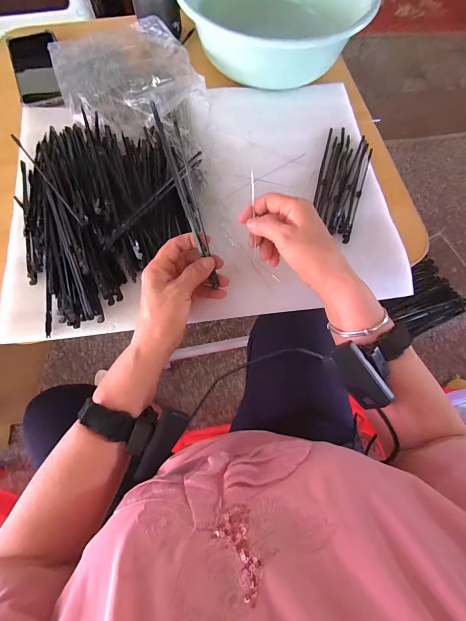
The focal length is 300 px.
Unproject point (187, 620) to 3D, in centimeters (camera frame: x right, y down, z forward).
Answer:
(-2.4, 16.2, 15.5)

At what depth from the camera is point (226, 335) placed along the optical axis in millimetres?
1098

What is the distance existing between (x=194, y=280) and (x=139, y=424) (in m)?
0.15

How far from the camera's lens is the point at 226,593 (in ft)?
0.55

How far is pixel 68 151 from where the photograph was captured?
395 mm

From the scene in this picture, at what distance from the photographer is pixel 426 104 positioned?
146.0 centimetres

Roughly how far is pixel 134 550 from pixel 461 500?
0.24 metres

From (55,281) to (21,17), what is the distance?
1.18 meters

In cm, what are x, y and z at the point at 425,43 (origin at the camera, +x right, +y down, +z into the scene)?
(89.7, -124.8, 139.4)

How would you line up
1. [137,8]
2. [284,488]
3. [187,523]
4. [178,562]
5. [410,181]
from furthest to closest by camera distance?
[410,181], [137,8], [284,488], [187,523], [178,562]

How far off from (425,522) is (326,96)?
0.57 m

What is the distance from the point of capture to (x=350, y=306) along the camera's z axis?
307mm

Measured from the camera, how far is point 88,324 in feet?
1.15

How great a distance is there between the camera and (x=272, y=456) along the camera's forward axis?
0.25 m

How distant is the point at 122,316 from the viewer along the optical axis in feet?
1.19

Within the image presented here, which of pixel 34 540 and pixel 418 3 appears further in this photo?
pixel 418 3

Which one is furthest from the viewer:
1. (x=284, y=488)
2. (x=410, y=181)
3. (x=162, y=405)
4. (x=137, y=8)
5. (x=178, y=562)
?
(x=410, y=181)

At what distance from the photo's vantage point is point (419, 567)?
0.543 feet

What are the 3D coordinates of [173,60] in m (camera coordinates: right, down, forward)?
(-0.099, -0.417, 0.497)

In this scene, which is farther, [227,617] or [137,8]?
[137,8]

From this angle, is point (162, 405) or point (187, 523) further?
point (162, 405)

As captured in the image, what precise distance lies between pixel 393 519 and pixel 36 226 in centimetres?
45.4

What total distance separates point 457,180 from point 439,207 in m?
0.20
